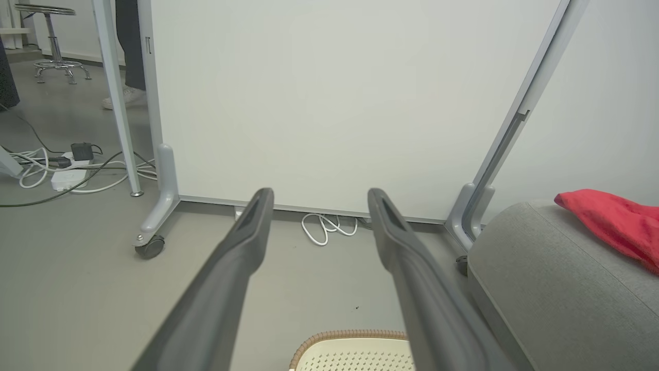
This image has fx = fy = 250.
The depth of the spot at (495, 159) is 79.8 centimeters.
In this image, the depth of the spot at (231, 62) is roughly 59.5 centimeters.
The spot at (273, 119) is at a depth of 67.2 centimeters.
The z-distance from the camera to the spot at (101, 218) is 72.2 centimeters.
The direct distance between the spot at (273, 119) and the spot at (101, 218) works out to 59.5 centimeters.
